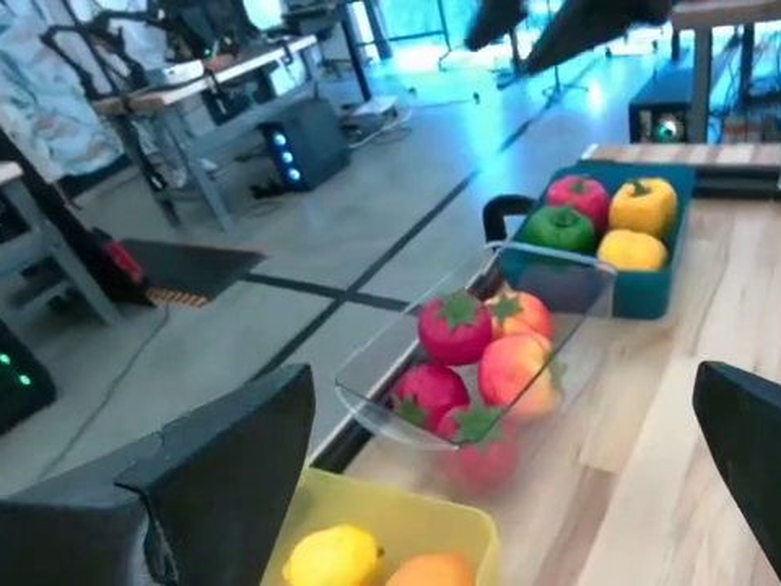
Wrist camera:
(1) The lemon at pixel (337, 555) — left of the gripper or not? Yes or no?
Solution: Yes
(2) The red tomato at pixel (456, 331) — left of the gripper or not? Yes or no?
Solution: Yes
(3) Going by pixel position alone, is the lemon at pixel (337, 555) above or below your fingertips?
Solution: In the frame, the lemon at pixel (337, 555) is below the fingertips.
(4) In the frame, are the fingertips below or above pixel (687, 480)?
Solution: The fingertips appear above pixel (687, 480) in the frame.
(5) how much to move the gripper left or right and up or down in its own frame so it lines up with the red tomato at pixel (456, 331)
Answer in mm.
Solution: The gripper should go 11 mm left and 129 mm down.
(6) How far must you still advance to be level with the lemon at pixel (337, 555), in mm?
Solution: Estimated 187 mm.
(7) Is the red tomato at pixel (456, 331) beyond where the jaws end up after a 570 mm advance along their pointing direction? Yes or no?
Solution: No
